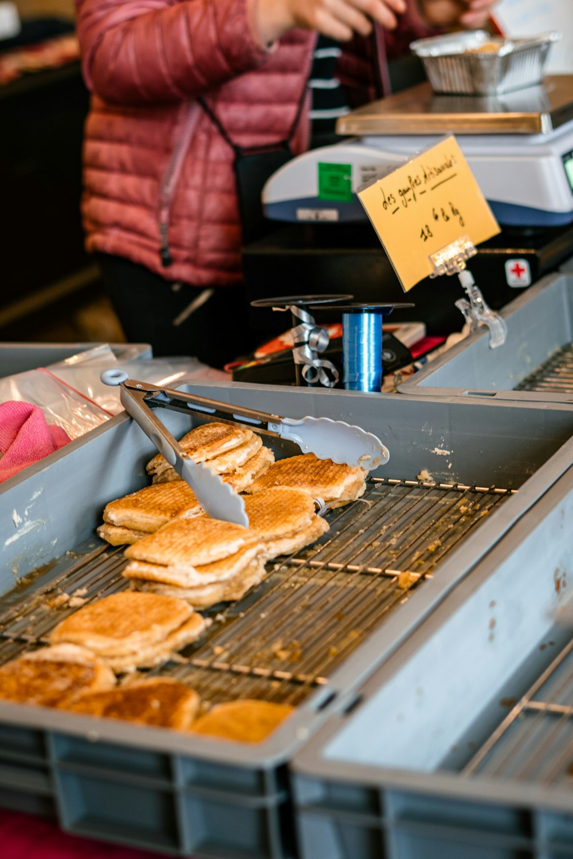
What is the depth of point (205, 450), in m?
2.302
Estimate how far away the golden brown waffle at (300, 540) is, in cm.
214.2
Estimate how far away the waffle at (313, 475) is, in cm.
224.6
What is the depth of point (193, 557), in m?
2.083
